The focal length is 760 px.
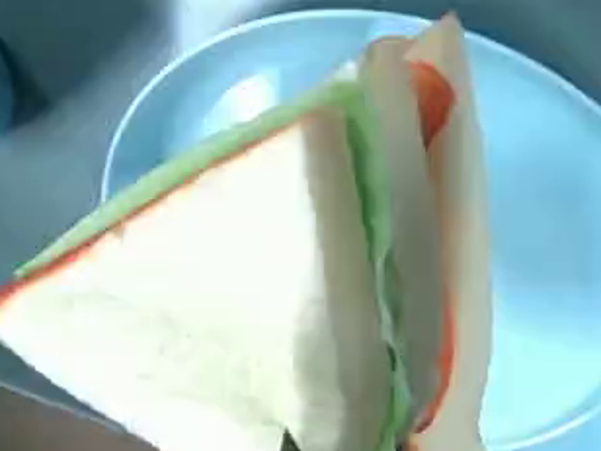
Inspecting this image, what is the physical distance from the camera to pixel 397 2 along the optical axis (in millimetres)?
194

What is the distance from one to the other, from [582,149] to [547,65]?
0.023 meters

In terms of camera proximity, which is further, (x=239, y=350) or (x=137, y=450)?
(x=137, y=450)

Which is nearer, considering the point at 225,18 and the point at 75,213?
the point at 225,18

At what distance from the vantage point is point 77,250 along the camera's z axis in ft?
0.474

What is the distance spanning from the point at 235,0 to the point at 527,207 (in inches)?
3.92

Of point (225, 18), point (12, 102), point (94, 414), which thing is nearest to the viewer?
point (225, 18)

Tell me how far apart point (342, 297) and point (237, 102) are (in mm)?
107

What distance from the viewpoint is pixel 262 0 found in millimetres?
209

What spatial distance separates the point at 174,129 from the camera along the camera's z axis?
228 mm

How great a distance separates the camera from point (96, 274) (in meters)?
0.143

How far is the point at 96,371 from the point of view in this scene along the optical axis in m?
0.153

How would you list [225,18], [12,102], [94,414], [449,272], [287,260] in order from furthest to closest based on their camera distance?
[94,414] → [12,102] → [225,18] → [449,272] → [287,260]

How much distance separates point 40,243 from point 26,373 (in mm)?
78

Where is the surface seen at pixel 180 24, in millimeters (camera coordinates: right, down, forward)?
(-34, -59, 223)

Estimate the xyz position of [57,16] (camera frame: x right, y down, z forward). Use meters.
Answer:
(-0.074, -0.064, 0.240)

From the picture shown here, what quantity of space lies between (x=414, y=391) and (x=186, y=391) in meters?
0.043

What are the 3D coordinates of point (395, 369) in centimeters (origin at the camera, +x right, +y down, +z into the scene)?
(1.7, 2.6, 13.4)

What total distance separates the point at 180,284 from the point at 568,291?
12.3cm

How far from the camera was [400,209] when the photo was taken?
130 mm

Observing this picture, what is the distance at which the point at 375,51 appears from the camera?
13.8cm

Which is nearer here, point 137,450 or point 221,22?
point 221,22

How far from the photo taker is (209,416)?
149 millimetres
